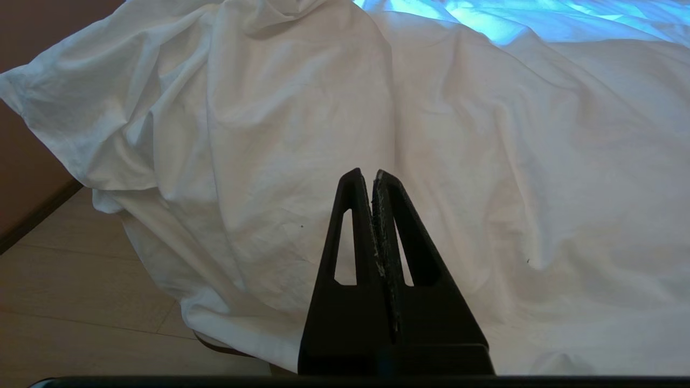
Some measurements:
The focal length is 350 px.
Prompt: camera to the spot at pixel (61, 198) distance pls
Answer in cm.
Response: 112.5 centimeters.

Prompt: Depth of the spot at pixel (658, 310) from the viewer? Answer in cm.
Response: 25.3 centimeters.

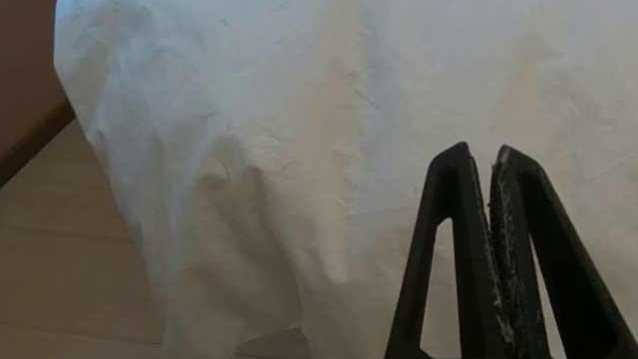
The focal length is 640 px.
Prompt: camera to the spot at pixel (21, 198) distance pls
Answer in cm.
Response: 123.6 centimeters.

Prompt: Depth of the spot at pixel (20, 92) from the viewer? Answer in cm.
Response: 134.9 centimeters.

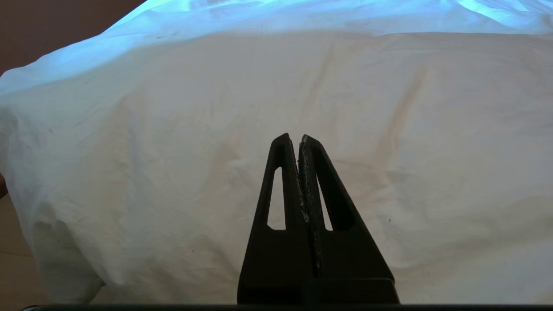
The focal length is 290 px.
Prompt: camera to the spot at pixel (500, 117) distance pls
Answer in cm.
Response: 30.1 centimeters.

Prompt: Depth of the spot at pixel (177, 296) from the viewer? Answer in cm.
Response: 33.0 centimeters.

